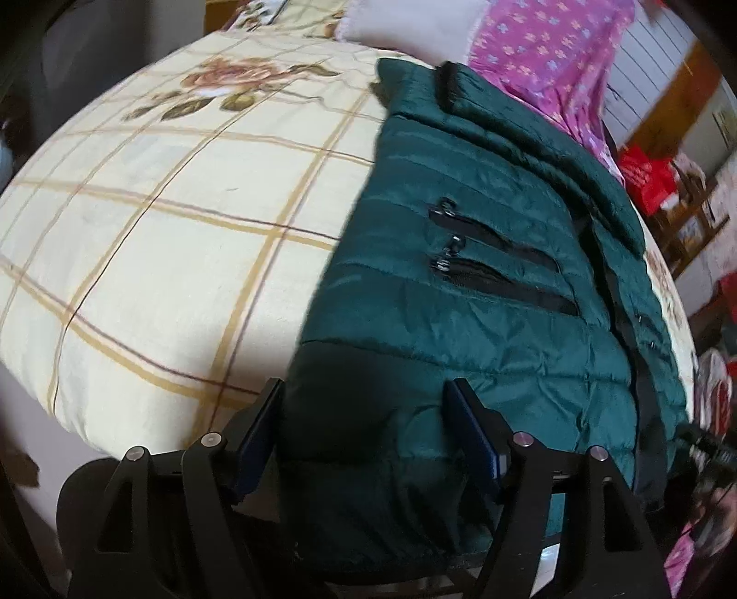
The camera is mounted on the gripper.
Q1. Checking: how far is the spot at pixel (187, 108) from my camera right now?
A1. I'd estimate 20.7 centimetres.

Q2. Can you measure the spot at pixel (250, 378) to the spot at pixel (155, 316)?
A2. Just about 6.4 centimetres.

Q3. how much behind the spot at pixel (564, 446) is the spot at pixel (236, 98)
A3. Close to 12.6 centimetres.

